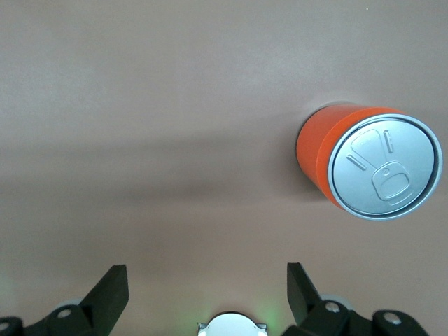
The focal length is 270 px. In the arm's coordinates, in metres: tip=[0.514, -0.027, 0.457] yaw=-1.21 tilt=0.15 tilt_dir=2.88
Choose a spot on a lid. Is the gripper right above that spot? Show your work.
Lid: at (385, 171)
Going straight down, the gripper lands at: (237, 146)
Gap right in the picture ≈ 0.230 m
Gap up in the picture ≈ -0.005 m
Picture right, in the arm's axes = (cos(yaw), sin(yaw)) = (cos(-1.21), sin(-1.21)) = (0.353, -0.936)
Picture up, in the arm's axes = (-sin(yaw), cos(yaw)) = (0.936, 0.353)
Move = gap right × picture right + gap up × picture up = 0.230 × (0.353, -0.936) + (-0.005) × (0.936, 0.353) = (0.077, -0.217) m
New position = tip + move = (0.514, -0.027) + (0.077, -0.217) = (0.591, -0.244) m
Length of the move = √(0.077² + (-0.217)²) = 0.230 m
Lined up (within 0.02 m)? 0.230 ≥ 0.02, so no
